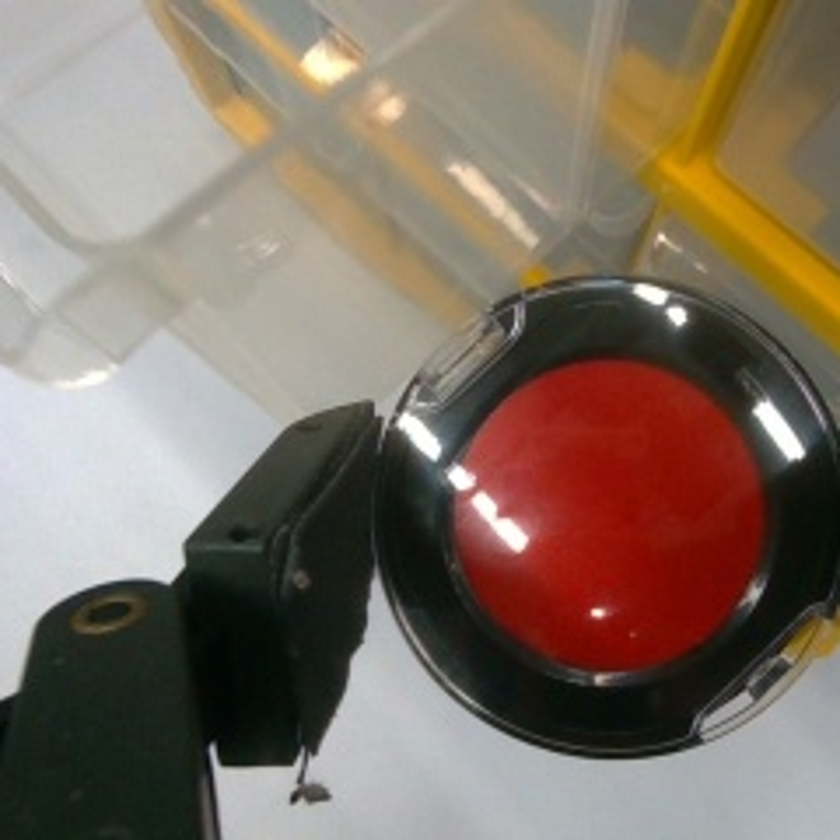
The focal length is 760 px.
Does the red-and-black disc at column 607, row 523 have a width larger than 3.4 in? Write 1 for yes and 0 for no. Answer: 0
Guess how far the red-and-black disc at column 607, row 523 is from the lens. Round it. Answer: approx. 9 cm
